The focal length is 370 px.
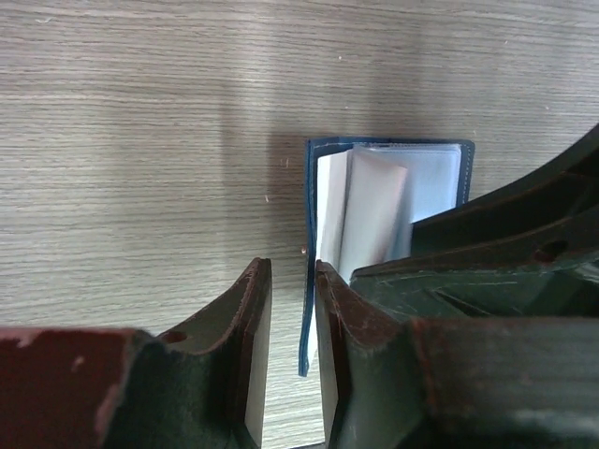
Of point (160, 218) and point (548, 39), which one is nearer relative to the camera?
point (160, 218)

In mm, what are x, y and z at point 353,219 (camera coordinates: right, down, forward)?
(29, -4, 199)

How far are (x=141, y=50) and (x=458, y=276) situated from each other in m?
0.169

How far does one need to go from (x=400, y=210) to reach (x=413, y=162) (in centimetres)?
5.4

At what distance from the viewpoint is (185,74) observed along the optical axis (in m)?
0.179

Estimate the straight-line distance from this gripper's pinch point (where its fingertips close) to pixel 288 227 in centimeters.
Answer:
6.4

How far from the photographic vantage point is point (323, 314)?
0.106 metres

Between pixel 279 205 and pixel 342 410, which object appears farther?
pixel 279 205

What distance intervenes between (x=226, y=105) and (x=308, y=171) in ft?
0.183

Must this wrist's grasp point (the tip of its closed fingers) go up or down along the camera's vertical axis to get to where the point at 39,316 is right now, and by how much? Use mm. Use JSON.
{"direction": "down", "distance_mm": 28}

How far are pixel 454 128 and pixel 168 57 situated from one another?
6.53 inches

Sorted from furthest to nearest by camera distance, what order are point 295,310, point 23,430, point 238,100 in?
point 295,310, point 238,100, point 23,430

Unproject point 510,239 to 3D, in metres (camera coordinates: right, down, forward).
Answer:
(0.067, 0.004, 0.116)

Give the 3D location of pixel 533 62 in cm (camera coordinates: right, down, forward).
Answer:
(14.5, -10.2, 22.6)

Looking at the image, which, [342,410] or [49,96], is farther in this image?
[49,96]

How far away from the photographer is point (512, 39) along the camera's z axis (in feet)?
0.717

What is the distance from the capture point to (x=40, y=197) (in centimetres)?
17.5

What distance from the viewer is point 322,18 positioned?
189 millimetres

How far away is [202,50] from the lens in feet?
0.584

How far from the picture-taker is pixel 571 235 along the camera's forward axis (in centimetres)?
10.0

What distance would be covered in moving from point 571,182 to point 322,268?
0.095 metres

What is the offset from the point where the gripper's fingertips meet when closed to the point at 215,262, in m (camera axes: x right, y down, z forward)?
(-0.044, 0.002, 0.055)

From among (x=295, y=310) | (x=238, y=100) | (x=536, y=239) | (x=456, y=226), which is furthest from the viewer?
(x=295, y=310)

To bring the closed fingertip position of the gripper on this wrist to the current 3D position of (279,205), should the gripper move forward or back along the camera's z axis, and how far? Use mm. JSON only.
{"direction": "forward", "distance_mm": 57}

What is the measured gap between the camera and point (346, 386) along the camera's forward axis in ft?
0.215

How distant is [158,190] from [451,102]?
17.5 cm

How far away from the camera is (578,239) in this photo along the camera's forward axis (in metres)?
0.097
